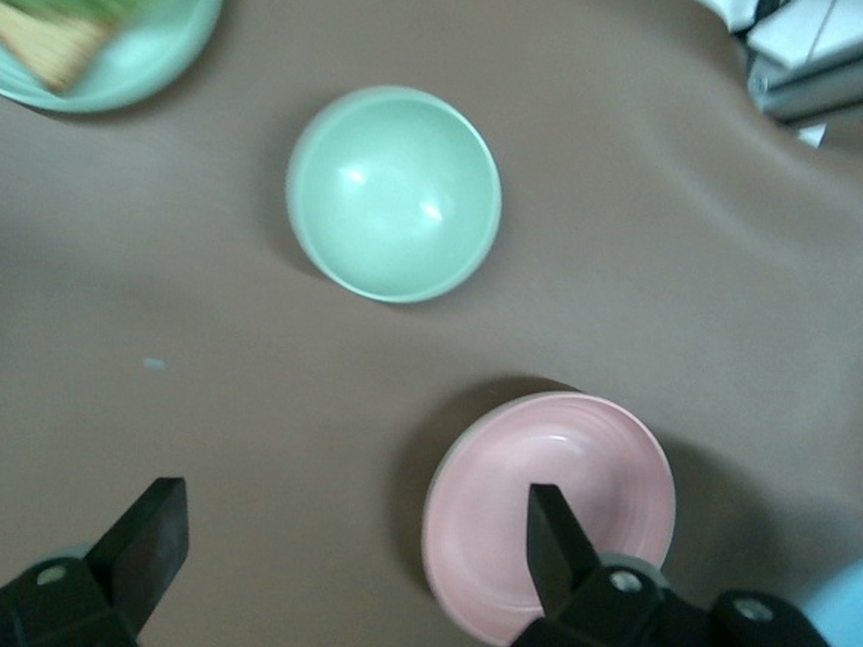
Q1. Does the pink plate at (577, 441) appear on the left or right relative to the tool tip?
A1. The pink plate at (577, 441)? right.

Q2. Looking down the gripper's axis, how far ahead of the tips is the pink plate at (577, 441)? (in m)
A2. 0.275 metres along the approach axis.

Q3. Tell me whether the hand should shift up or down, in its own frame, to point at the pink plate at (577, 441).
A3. You'd move down.

